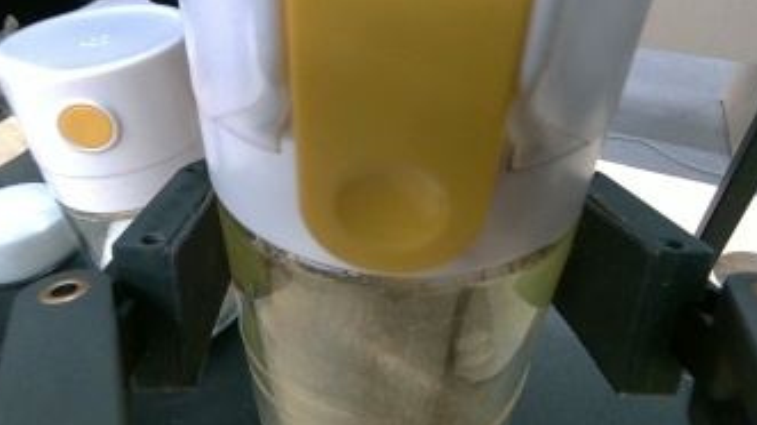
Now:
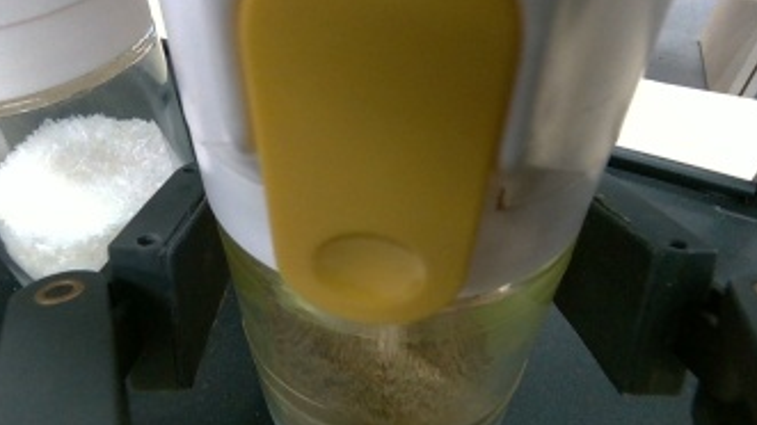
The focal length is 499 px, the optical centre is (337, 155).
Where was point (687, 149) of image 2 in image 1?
hidden
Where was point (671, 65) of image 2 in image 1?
[693, 124]
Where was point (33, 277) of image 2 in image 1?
hidden
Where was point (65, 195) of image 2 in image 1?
hidden
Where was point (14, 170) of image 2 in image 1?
hidden
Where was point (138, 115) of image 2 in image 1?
hidden
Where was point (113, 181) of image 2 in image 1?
hidden
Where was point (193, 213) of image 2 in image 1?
on the gripper
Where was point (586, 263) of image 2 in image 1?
on the gripper
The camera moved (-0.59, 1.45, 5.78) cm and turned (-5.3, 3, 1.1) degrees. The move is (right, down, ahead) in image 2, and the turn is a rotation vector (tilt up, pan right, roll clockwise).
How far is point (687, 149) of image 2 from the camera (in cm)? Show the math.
Same point in image 1: hidden, so can't triangulate
Depth ≈ 23.4 cm
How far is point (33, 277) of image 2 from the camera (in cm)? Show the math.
Same point in image 1: hidden, so can't triangulate
Depth ≈ 13.0 cm
